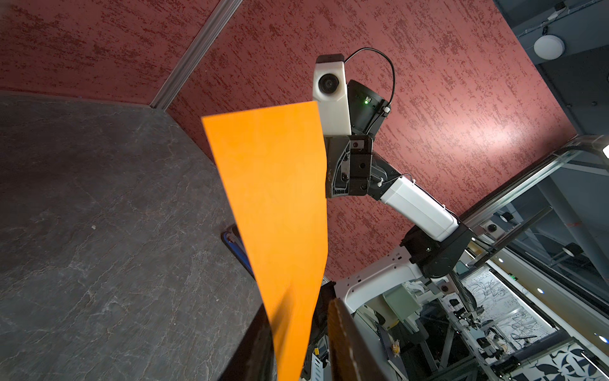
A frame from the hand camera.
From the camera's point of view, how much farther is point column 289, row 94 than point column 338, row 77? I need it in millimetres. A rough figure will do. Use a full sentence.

How much farther point column 289, row 94 is than point column 338, row 77 from the camera: 501 millimeters.

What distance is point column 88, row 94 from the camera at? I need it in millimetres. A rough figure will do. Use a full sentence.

Measured from the camera, point column 88, row 94 is 541 millimeters away.

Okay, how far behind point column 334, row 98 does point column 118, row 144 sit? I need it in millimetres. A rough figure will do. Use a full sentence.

Relative to point column 334, row 98, point column 118, row 144 is further back by 270 millimeters.

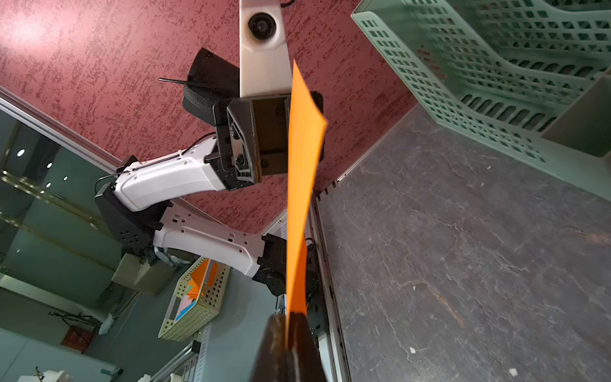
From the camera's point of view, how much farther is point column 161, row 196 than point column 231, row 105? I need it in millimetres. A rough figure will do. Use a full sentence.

How much farther point column 161, row 196 is than point column 231, row 105 from the camera: 182 millimeters.

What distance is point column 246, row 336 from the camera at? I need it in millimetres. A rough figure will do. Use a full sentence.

Measured from the camera, point column 246, row 336 is 719 millimeters away.

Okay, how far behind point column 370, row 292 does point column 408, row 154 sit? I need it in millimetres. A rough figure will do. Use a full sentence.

Relative to point column 370, row 292, point column 408, row 154 is further back by 98 millimeters.

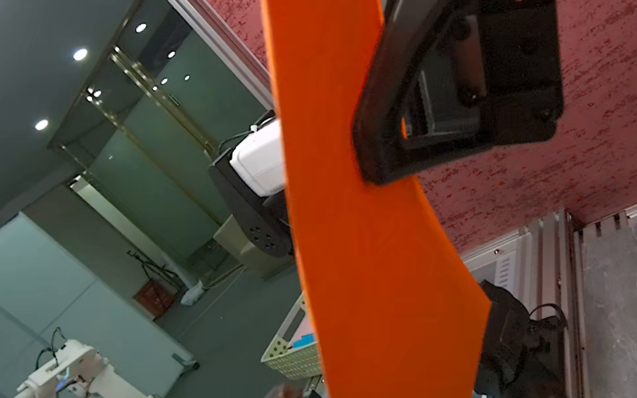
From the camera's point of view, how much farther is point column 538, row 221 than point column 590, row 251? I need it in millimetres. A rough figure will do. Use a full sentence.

How much farther point column 538, row 221 is than point column 590, row 251 from the camera: 141 millimeters.

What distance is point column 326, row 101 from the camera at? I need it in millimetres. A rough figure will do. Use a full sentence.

Measured from the camera, point column 326, row 101 is 95 millimeters away.

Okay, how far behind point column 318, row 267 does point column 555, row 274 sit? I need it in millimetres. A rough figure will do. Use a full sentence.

Relative to point column 318, row 267, point column 555, row 274 is further back by 514 millimeters.

